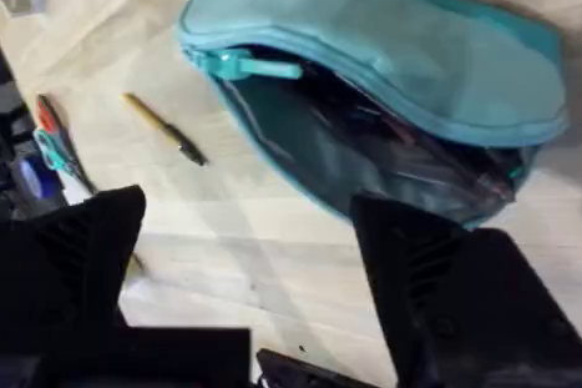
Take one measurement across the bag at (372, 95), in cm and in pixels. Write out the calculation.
Actual size ≈ 19.9 cm
Edge pixels: (179, 31), (535, 150)
Size in pixels = √((535 − 179)² + (150 − 31)²) = 375 px
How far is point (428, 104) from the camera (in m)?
0.184
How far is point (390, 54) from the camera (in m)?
0.191
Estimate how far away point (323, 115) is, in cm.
27.0
